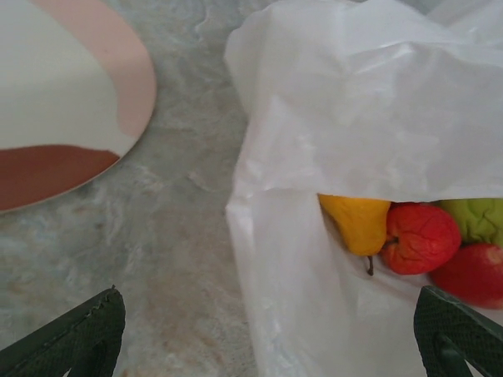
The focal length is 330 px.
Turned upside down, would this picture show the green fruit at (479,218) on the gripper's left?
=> yes
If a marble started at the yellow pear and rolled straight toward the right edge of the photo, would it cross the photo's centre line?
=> no
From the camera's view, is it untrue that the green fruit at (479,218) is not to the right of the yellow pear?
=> yes
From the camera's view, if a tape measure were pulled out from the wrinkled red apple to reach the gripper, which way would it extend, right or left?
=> left
